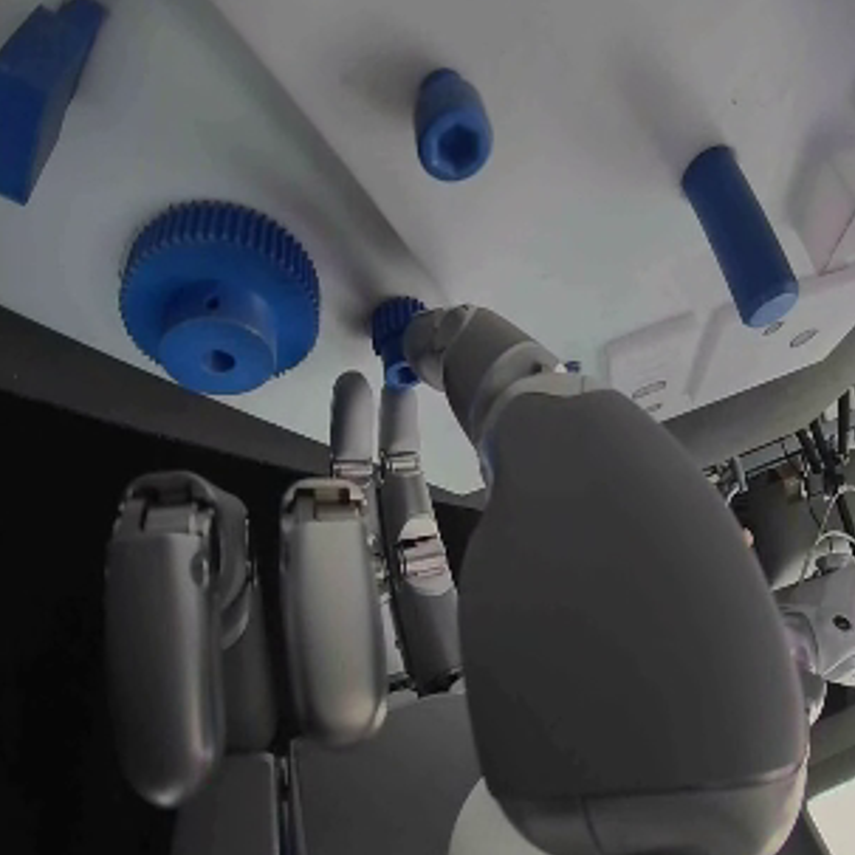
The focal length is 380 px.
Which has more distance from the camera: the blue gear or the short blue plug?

The blue gear

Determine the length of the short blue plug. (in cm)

1.7 cm

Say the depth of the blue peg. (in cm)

7.2 cm

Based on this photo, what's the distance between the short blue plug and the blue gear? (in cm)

7.0 cm

